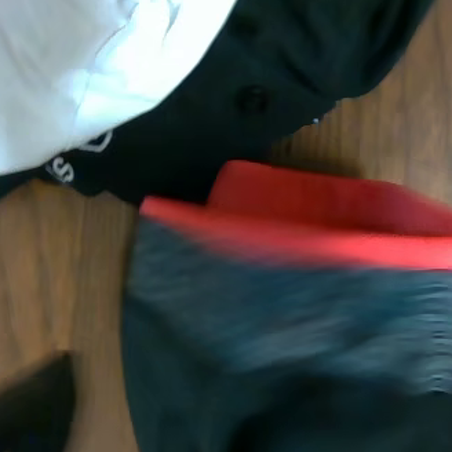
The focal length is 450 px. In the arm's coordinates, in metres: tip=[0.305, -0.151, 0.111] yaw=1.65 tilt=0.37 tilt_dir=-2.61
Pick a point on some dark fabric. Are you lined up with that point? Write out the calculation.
Dark fabric: pixel (313, 40)
Where the gripper would land: (310, 274)
Error right in the picture ≈ 0.003 m
Error up in the picture ≈ 0.091 m
Picture right, in the arm's axes = (cos(yaw), sin(yaw)) = (cos(1.65), sin(1.65)) = (-0.079, 0.997)
Picture up, in the arm's axes = (-sin(yaw), cos(yaw)) = (-0.997, -0.079)
Move = error right · picture right + error up · picture up = 0.003 · (-0.079, 0.997) + 0.091 · (-0.997, -0.079) = (-0.091, -0.004) m
Target = tip + move = (0.305, -0.151) + (-0.091, -0.004) = (0.214, -0.155) m
Length of the move = √((-0.091)² + (-0.004)²) = 0.091 m
Lined up (within 0.02 m)? 0.091 ≥ 0.02, so no
